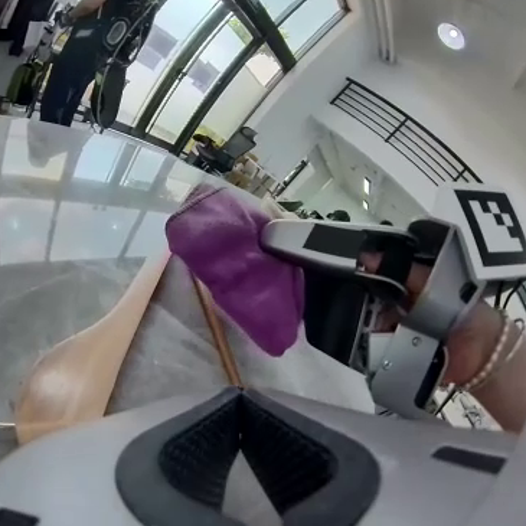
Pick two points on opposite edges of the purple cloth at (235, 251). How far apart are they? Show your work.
Real size ≈ 13.0 cm
Edge pixels: (187, 196), (299, 325)
Size in the image = sqrt((299 - 187)^2 + (325 - 196)^2) = 171 px
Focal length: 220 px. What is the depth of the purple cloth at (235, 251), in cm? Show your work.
Depth = focal length * real size / size in the image = 220 * 13.0 / 171 = 16.7 cm
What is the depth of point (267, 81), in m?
3.26
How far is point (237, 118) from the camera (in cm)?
364.8
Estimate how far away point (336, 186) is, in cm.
594.0
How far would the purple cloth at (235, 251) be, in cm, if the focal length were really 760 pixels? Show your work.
Depth = focal length * real size / size in the image = 760 * 13.0 / 171 = 57.8 cm
